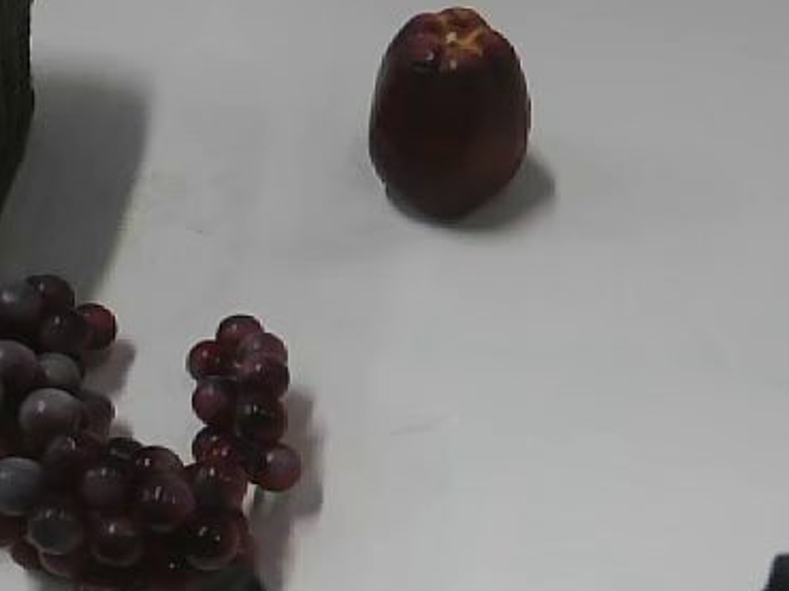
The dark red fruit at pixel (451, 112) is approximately 7 centimeters in width.
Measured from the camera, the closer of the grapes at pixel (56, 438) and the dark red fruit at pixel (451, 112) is the grapes.
